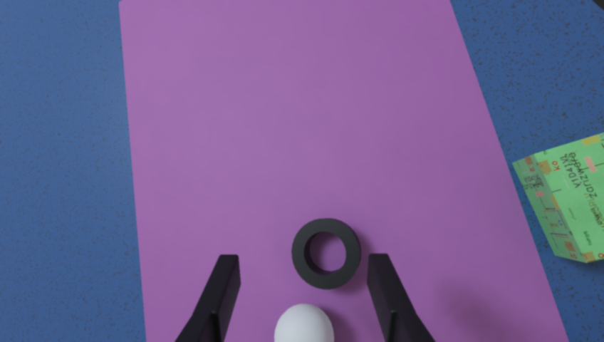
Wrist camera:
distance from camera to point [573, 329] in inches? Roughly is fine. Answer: 7
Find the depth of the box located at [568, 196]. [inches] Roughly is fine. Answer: 7
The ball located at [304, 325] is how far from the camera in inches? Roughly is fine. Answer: 8
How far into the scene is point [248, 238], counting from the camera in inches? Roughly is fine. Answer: 10
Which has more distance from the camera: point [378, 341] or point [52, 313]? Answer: point [52, 313]
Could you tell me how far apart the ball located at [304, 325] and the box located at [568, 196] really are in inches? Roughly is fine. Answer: 7
